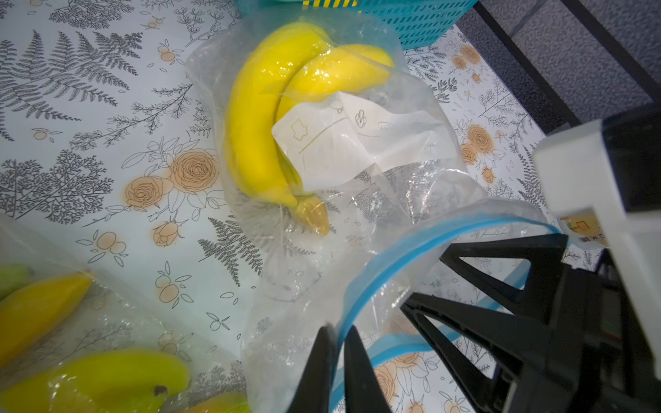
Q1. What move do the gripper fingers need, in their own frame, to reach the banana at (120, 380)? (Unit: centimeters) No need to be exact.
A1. left by 12 cm, then down by 5 cm, then forward by 1 cm

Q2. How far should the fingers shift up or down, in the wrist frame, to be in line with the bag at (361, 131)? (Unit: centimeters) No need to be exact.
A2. up by 6 cm

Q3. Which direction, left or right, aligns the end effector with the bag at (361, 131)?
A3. right

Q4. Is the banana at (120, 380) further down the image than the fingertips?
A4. yes

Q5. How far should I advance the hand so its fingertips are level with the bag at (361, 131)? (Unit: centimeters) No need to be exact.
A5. 9 cm

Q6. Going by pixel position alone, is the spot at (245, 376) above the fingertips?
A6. no

